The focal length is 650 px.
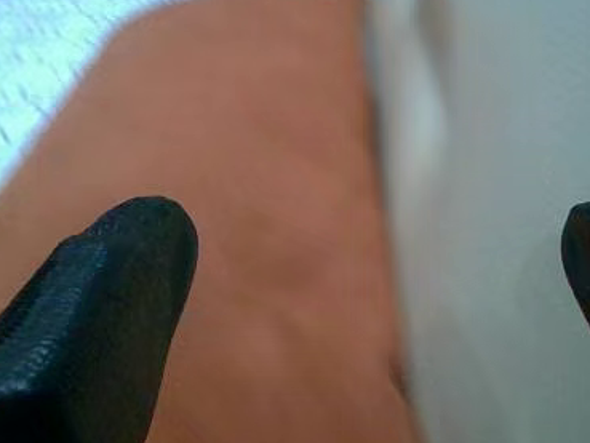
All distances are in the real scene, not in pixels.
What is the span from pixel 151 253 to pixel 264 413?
0.132 metres

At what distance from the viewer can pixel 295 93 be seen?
0.357 meters

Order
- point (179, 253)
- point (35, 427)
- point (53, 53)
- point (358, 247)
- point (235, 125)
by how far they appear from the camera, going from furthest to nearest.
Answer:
point (53, 53)
point (235, 125)
point (358, 247)
point (179, 253)
point (35, 427)

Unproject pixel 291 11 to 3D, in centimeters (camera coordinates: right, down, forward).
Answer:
(-0.2, -14.8, 45.2)

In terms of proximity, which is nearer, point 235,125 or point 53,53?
point 235,125

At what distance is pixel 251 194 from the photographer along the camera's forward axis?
281mm

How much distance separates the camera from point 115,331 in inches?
2.88

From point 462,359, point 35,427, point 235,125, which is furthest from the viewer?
point 235,125

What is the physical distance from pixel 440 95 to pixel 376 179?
0.052m

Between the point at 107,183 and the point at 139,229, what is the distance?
21.9 centimetres

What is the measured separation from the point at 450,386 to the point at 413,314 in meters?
0.033

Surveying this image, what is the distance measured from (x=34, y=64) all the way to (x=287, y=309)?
0.501 metres

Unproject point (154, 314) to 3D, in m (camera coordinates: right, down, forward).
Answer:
(-0.018, 0.012, 0.086)

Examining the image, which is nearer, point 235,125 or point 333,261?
point 333,261

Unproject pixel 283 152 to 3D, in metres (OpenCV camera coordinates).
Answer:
(-0.005, -0.033, 0.309)

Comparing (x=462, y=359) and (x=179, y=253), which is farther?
(x=462, y=359)

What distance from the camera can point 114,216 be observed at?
0.305 ft

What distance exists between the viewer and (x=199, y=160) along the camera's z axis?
0.300 m

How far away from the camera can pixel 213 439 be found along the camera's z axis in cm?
20.1

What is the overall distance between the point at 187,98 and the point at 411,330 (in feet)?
0.600

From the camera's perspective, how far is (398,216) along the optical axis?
29.6cm

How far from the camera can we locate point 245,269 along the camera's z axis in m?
0.248

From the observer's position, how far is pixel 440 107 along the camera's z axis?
29.3 cm
